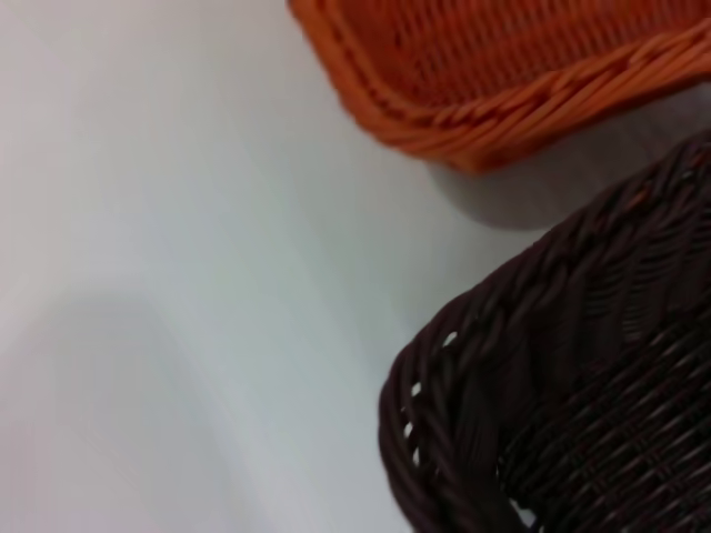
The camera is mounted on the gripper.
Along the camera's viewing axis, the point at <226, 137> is 305 millimeters out.
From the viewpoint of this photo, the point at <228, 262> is 288 millimeters away.
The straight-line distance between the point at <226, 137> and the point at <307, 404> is 126 millimeters.
